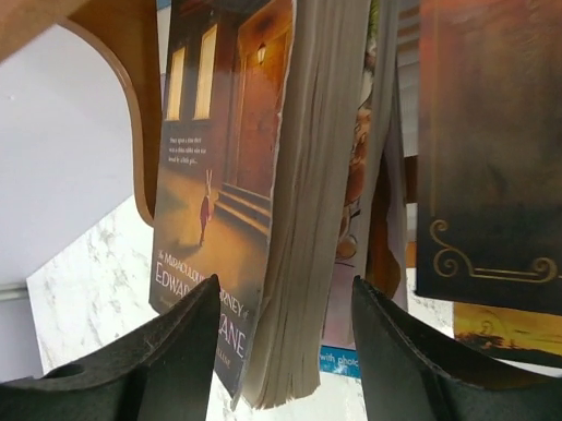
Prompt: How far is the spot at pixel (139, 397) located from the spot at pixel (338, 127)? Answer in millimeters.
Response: 108 millimeters

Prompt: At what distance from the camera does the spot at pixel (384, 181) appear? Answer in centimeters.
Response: 17.0 centimeters

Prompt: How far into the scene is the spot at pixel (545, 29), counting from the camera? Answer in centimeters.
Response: 10.9 centimeters

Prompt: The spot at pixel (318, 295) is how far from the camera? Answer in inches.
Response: 6.0 inches

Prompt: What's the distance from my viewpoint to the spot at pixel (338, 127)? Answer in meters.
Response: 0.148 meters

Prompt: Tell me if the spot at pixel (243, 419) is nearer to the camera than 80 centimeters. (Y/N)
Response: Y

